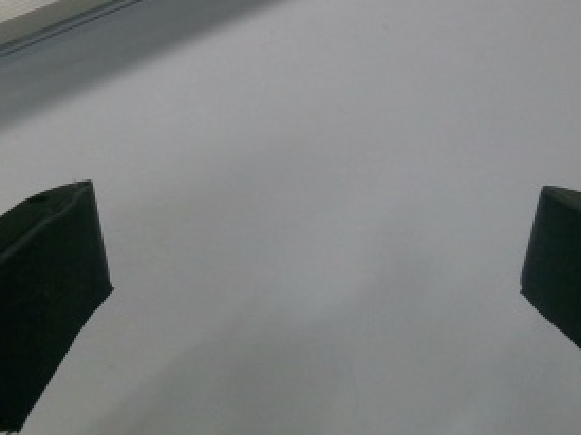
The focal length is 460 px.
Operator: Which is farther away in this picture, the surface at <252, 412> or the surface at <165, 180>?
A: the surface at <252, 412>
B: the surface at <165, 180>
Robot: B
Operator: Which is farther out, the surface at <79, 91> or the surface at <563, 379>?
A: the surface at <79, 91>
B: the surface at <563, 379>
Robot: A
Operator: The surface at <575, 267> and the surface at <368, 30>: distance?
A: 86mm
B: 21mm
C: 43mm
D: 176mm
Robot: D
